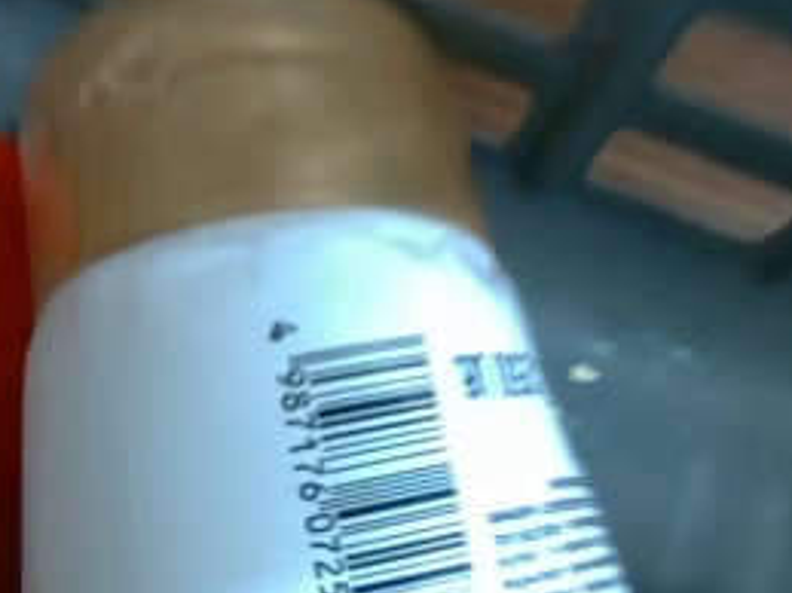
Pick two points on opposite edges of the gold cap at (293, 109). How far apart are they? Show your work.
Real span ≈ 4.1 cm
Edges: (27, 152), (443, 85)
Span in pixels = √((443 - 27)² + (152 - 85)²) = 421 px
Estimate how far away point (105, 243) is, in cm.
8.7
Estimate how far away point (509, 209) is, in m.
0.130
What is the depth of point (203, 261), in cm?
8.3
